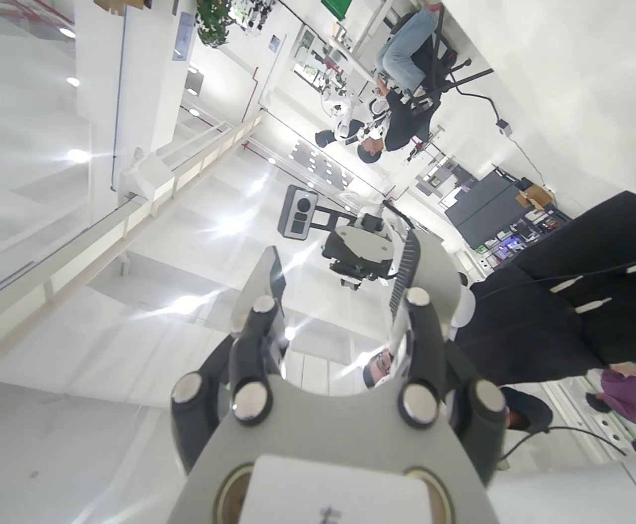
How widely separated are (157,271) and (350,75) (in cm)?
537.2

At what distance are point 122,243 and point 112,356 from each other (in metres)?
2.122

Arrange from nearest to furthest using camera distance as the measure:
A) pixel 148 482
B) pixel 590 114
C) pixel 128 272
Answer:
pixel 590 114, pixel 148 482, pixel 128 272

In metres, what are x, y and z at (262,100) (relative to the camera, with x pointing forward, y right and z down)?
(6.427, -2.164, -4.201)

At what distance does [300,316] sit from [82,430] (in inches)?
142.75

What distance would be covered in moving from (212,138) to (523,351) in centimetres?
763.1

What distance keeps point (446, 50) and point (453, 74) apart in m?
0.336

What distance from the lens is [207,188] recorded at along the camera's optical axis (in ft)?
20.194

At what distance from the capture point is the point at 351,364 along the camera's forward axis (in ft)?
17.342

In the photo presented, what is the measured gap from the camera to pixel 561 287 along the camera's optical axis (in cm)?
63.4

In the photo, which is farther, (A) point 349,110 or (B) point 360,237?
(A) point 349,110

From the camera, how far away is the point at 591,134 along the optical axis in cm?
23.7

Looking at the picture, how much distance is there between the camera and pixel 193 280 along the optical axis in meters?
5.040

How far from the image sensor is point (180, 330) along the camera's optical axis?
15.167 feet

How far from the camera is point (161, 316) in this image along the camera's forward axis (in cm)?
462.1

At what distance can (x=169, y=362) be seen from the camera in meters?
4.246

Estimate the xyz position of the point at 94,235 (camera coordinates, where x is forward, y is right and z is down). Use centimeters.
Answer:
(408.7, -447.7, -18.0)

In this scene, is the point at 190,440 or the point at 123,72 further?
the point at 123,72

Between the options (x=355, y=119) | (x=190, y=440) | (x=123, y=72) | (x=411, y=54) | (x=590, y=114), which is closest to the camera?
(x=190, y=440)

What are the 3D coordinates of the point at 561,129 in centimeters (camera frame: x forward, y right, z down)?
(27.6, 28.0, -14.4)

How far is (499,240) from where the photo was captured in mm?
4142

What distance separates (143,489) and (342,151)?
8024 mm

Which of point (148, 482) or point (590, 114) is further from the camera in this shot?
point (148, 482)
